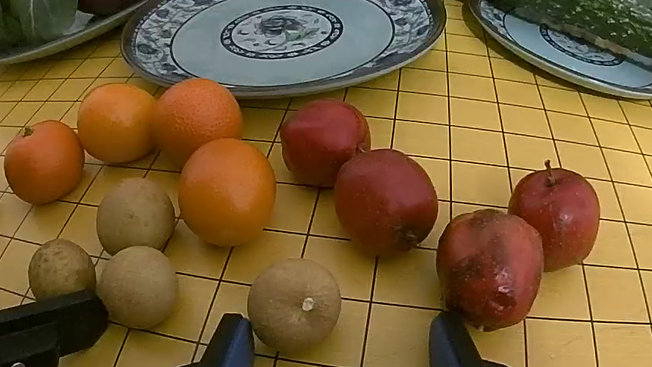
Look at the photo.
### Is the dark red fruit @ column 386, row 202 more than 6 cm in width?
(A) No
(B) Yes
(A)

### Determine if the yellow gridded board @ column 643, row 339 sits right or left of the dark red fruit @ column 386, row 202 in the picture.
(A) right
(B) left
(A)

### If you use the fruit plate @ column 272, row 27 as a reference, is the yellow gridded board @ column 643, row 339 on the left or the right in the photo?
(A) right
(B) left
(A)

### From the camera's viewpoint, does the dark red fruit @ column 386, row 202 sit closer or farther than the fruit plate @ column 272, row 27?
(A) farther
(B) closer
(B)

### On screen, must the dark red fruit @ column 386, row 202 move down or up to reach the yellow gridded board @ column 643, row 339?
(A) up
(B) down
(B)

